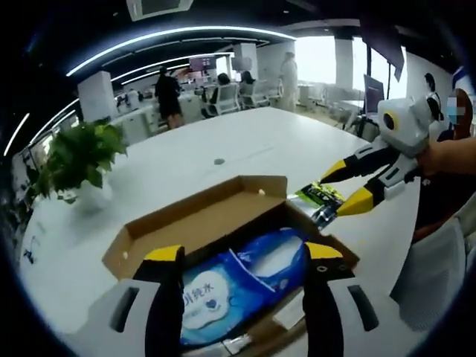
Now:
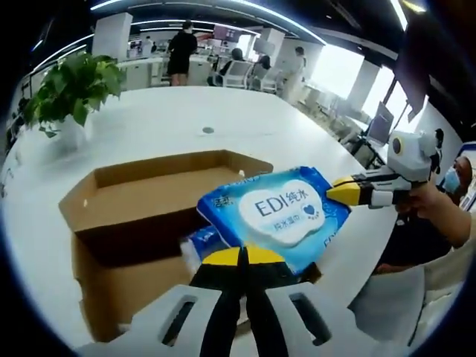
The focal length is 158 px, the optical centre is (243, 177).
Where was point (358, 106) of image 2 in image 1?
[349, 86]
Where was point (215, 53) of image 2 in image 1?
[199, 85]
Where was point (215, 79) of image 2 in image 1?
[209, 110]
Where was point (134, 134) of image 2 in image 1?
[151, 184]
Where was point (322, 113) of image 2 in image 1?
[319, 106]
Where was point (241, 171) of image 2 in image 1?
[260, 190]
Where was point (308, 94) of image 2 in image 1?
[299, 93]
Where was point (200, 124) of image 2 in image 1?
[209, 158]
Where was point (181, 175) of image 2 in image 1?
[207, 210]
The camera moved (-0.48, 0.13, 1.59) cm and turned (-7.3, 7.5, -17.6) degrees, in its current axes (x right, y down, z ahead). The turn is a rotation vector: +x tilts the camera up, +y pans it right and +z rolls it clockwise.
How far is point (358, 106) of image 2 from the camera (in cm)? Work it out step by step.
In image 1: (349, 86)
Lens distortion: too large to triangulate
Depth ≈ 328.4 cm
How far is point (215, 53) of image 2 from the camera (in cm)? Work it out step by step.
In image 1: (199, 85)
Lens distortion: too large to triangulate
Depth ≈ 244.3 cm
